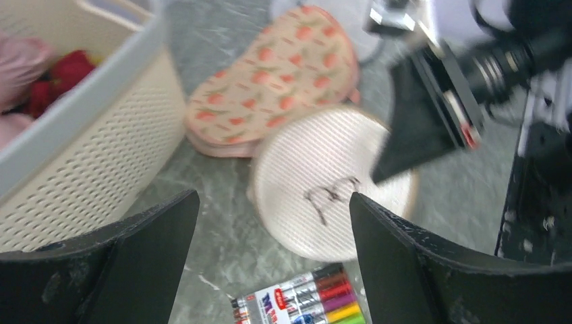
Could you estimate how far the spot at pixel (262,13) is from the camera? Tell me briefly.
The range from the camera to the spot at pixel (262,13) is 23.8in.
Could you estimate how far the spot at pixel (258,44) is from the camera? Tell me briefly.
The range from the camera to the spot at pixel (258,44) is 19.4in.
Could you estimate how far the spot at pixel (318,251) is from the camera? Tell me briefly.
The range from the camera to the spot at pixel (318,251) is 11.5in.
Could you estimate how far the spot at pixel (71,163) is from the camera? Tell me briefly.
The range from the camera to the spot at pixel (71,163) is 10.6in.
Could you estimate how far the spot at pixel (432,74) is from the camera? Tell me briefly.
The range from the camera to the spot at pixel (432,74) is 9.7in.
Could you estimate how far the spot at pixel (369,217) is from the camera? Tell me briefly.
The range from the camera to the spot at pixel (369,217) is 4.5in.
